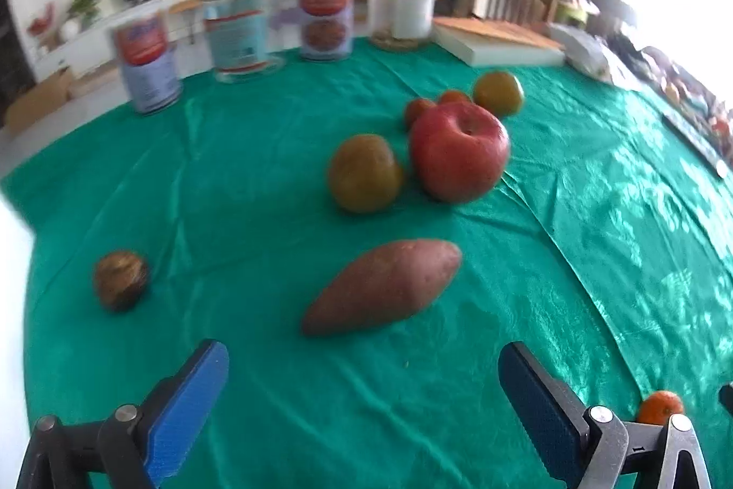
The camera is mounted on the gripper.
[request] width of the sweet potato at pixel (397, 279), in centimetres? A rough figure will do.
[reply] Around 4 centimetres
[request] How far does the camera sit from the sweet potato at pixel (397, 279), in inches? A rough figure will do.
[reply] Around 6 inches
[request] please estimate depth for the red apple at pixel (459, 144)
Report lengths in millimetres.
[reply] Around 182 millimetres
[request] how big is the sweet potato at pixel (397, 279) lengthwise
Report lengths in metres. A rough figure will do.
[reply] Around 0.08 metres
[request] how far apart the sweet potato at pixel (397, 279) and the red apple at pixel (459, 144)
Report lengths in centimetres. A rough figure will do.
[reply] Around 9 centimetres
